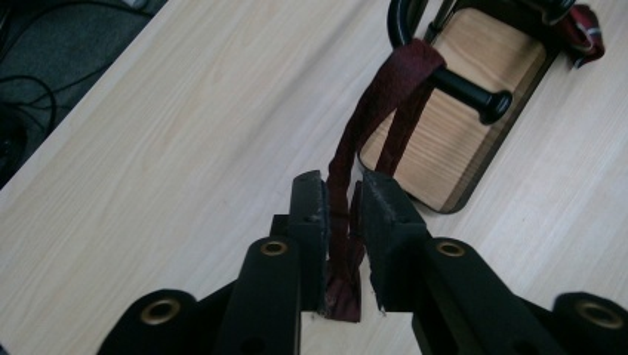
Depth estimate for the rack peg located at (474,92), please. approx. 0.109 m
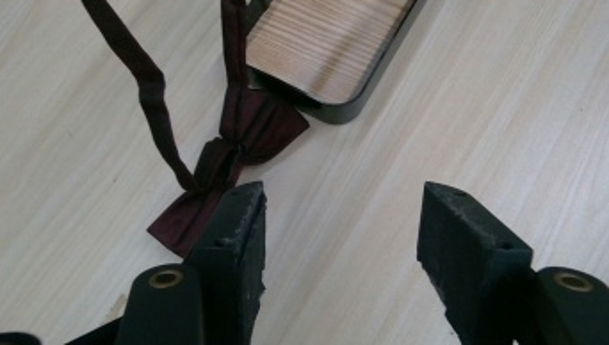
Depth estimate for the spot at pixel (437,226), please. approx. 0.093 m
